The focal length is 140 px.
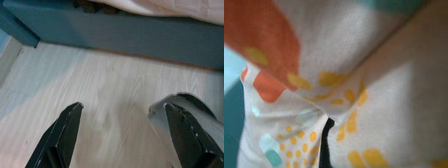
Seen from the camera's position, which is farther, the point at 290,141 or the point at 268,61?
the point at 290,141

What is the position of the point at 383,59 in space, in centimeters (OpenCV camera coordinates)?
(2.1, -1.0, 6.3)

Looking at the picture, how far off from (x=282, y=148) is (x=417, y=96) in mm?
104

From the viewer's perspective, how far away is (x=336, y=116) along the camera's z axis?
0.245 feet

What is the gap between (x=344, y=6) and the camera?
0.067 metres

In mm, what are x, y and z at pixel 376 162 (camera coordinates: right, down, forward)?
(16, 32, 56)

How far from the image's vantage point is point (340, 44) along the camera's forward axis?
0.062 metres

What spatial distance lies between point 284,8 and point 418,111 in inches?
3.08

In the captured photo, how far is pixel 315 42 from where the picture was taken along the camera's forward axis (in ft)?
0.200

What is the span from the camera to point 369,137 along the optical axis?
0.065m

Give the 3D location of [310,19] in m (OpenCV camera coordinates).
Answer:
(-0.012, -0.028, 0.064)

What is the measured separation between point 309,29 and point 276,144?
9.9cm

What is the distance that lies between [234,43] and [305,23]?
0.035 m

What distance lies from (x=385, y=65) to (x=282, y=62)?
0.153 feet

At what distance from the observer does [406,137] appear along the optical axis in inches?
2.17

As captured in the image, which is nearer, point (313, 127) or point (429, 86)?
point (429, 86)

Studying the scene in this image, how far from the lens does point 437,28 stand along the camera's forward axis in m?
0.052

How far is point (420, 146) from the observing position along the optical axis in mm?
53

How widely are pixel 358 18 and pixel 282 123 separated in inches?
3.63

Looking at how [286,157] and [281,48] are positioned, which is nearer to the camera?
[281,48]

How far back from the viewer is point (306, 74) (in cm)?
6.5
